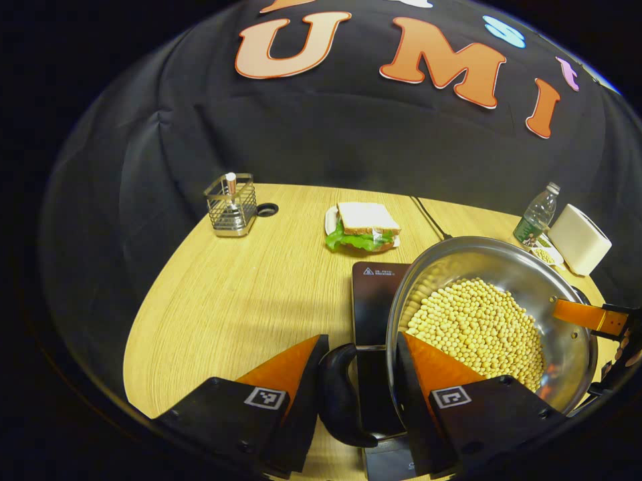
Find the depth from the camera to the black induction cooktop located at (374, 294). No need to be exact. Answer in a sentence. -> From where the picture was taken, the black induction cooktop located at (374, 294) is about 25 cm away.
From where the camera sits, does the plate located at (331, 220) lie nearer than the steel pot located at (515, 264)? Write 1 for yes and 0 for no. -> 0
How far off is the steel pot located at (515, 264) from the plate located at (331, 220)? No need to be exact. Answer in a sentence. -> The actual distance between the plate located at (331, 220) and the steel pot located at (515, 264) is close to 35 cm.
